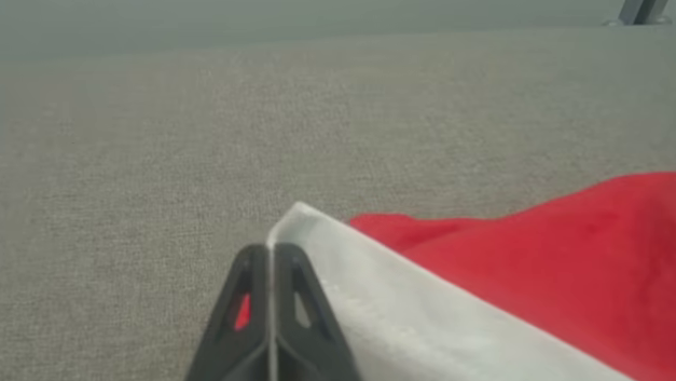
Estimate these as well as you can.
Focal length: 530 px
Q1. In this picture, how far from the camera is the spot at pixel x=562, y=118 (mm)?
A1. 297

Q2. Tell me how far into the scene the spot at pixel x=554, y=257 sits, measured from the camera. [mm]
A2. 189

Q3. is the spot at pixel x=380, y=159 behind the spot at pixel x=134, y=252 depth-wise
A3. yes

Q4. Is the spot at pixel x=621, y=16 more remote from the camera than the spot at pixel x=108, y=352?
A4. yes

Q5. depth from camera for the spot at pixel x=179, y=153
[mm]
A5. 257

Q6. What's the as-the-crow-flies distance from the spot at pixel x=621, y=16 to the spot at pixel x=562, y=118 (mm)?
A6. 556

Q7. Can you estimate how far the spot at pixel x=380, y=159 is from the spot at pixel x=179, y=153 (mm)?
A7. 97

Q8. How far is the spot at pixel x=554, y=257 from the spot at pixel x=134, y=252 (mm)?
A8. 154

